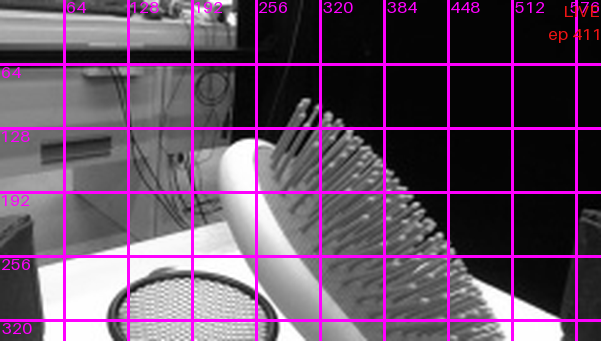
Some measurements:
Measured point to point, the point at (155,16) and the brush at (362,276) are 163 centimetres apart.
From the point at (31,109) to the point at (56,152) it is 15 centimetres.
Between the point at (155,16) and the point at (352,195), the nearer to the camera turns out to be the point at (352,195).
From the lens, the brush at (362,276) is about 14 centimetres away.
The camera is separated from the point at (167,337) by 30 centimetres.
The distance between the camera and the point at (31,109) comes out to 139 centimetres.
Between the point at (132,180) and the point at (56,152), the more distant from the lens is the point at (132,180).
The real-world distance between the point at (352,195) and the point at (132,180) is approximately 174 centimetres.
